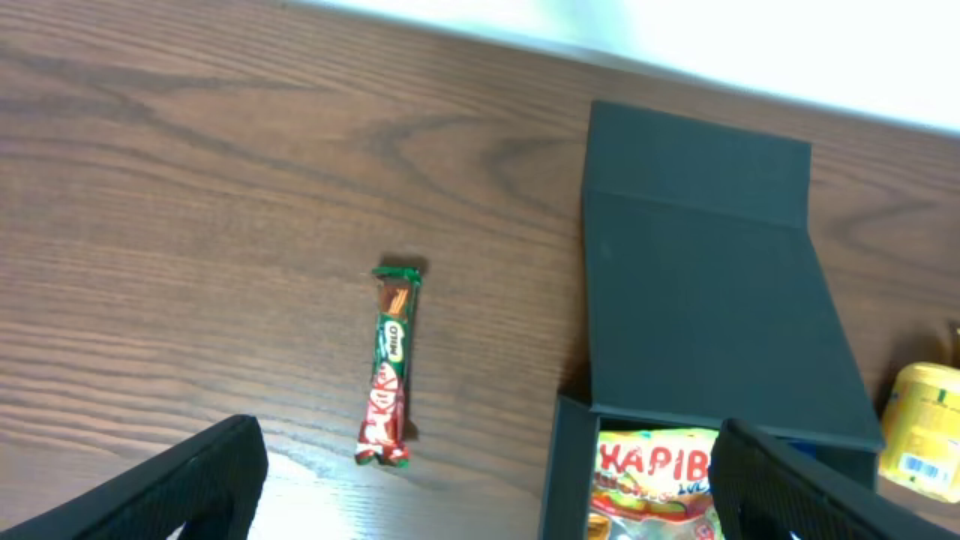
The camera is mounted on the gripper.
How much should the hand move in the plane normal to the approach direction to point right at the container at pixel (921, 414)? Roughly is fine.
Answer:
Right 332 millimetres, down 186 millimetres
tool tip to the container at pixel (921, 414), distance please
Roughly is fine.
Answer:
Roughly 434 millimetres
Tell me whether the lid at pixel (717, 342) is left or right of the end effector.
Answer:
Right
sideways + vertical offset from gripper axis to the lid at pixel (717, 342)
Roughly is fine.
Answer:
Right 163 millimetres, down 121 millimetres
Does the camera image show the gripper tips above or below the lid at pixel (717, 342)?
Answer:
Below
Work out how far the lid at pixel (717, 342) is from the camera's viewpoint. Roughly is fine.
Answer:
Roughly 337 millimetres
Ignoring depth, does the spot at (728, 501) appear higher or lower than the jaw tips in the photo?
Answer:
Lower
